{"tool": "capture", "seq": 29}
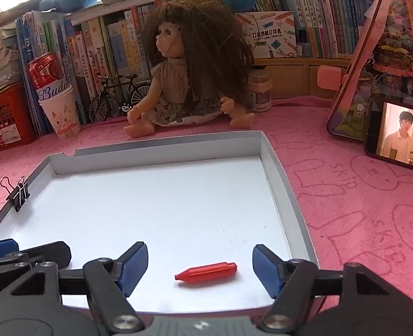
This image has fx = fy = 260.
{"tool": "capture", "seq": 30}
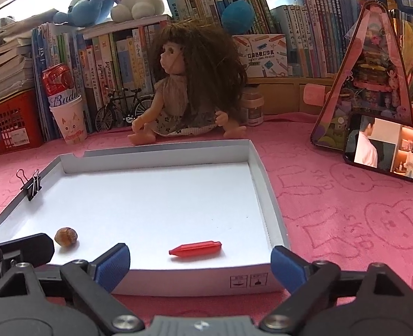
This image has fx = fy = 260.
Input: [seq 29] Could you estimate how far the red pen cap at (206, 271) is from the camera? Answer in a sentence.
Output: By my estimate, the red pen cap at (206, 271) is 6.9 inches from the camera.
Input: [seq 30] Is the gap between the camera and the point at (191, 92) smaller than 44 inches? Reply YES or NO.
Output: YES
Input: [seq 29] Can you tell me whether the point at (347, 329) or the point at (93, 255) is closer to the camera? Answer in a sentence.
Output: Of the point at (93, 255) and the point at (347, 329), the one nearer the lens is the point at (347, 329).
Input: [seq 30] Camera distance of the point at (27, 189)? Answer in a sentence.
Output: Along the camera's viewing axis, the point at (27, 189) is 11.0 inches out.
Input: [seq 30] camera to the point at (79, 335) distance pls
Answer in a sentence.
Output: The estimated depth of the point at (79, 335) from the camera is 1.8 inches.
